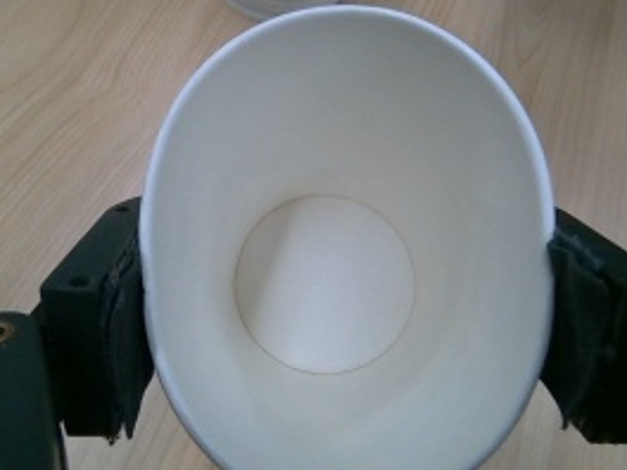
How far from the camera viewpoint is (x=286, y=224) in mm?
148

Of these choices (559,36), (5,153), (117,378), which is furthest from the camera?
(559,36)

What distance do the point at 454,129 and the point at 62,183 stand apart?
0.17 m

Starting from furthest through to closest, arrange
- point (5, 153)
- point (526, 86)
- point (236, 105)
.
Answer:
point (526, 86), point (5, 153), point (236, 105)

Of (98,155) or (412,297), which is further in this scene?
(98,155)

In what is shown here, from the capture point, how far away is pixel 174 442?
0.17m

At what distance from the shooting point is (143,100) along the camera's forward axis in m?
0.23

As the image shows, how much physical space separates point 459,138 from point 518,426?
146 mm

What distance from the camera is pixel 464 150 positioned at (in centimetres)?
9.9

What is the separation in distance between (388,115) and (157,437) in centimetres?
13.3

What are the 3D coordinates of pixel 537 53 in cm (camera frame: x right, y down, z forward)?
(12.3, -10.0, 29.0)

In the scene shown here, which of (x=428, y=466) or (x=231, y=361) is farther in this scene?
(x=231, y=361)

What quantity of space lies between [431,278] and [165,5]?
0.20 metres

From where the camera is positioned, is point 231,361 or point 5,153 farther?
point 5,153

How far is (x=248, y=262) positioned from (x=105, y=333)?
0.08 metres

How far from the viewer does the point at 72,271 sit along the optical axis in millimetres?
72

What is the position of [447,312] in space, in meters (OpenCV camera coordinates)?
(0.029, 0.017, 0.114)

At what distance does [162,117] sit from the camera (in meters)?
0.23

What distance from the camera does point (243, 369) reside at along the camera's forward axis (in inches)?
4.31

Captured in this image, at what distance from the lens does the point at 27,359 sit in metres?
0.06

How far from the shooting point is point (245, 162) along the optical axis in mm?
114

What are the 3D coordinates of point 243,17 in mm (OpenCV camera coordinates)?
(-36, -111, 260)

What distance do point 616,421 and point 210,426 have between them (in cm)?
6.1
